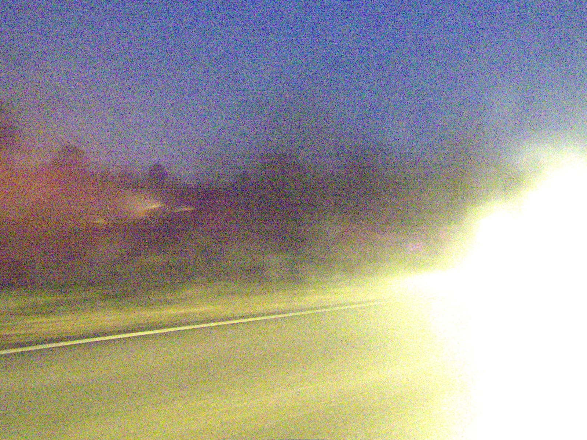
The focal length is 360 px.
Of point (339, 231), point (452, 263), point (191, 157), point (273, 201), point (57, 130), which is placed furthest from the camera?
point (452, 263)

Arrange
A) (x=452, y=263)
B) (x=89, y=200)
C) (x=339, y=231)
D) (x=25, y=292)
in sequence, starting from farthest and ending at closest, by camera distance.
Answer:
(x=452, y=263) > (x=339, y=231) > (x=89, y=200) > (x=25, y=292)

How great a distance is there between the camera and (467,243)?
14.3m

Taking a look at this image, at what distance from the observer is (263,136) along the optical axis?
10.1 m

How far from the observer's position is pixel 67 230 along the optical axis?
28.1 feet

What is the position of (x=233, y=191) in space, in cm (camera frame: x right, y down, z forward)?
(-169, -77, 1020)

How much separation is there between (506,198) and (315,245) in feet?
35.0

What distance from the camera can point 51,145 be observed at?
736 cm

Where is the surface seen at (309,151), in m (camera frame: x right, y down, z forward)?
(0.48, -2.00, 10.97)

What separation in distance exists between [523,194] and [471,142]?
16.9 ft

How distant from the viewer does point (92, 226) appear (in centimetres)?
826

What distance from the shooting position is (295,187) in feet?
36.3

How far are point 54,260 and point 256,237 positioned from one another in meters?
4.73

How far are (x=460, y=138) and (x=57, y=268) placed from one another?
46.8 ft

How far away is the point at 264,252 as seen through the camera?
9803 mm

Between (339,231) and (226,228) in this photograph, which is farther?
(339,231)

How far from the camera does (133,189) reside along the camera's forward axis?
858cm

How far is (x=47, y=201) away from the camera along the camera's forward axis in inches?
304

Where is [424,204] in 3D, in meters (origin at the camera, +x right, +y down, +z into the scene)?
(4.90, -0.56, 13.36)

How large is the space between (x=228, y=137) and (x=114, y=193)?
325 cm

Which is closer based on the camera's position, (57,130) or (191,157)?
(57,130)

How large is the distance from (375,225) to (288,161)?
3.62 m

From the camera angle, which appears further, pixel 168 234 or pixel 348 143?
pixel 348 143
